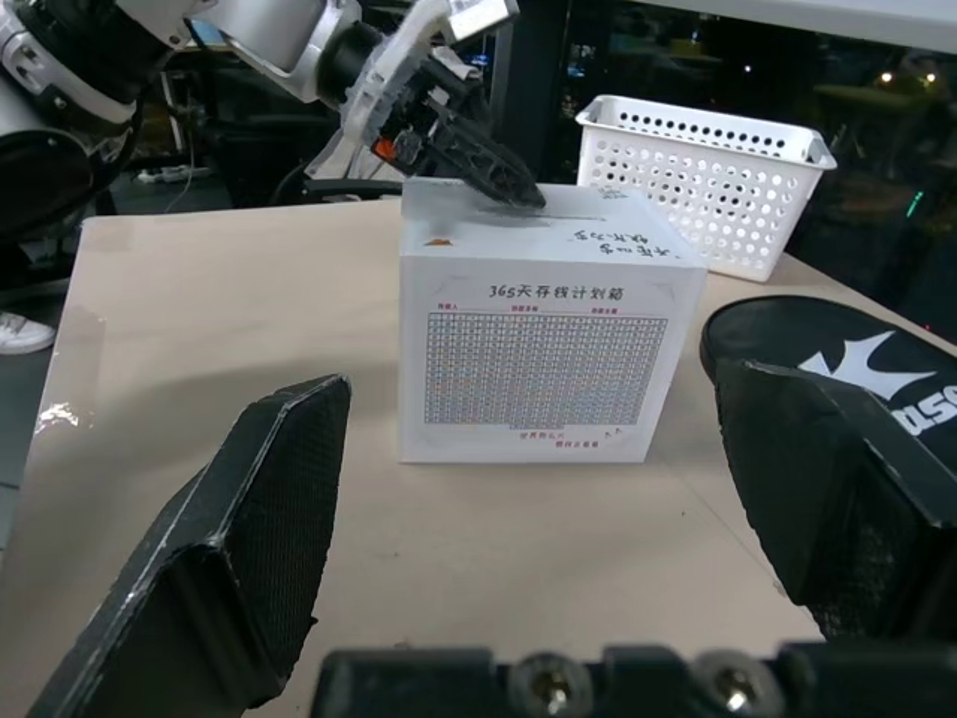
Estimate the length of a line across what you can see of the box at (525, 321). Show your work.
True size ≈ 16.5 cm
Endpoints: (402, 320), (689, 323)
Size in pixels = sqrt((689 - 402)^2 + (323 - 320)^2) = 287 px
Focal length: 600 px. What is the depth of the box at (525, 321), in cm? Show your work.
Depth = focal length * true size / size in pixels = 600 * 16.5 / 287 = 34.5 cm
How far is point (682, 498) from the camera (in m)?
0.37
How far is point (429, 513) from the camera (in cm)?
34.5
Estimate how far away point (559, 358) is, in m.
0.35
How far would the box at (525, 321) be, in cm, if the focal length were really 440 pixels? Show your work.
Depth = focal length * true size / size in pixels = 440 * 16.5 / 287 = 25.3 cm
